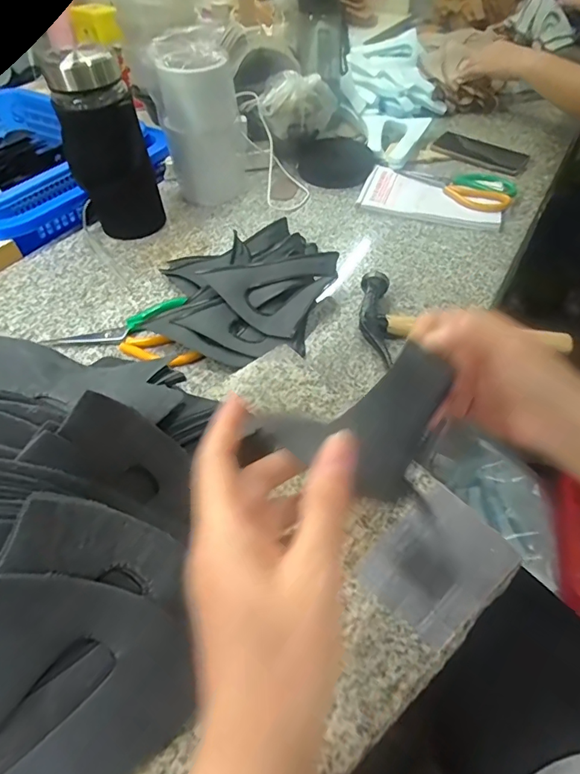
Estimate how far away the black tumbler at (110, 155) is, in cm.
64.2
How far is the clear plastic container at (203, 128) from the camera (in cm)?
71.9
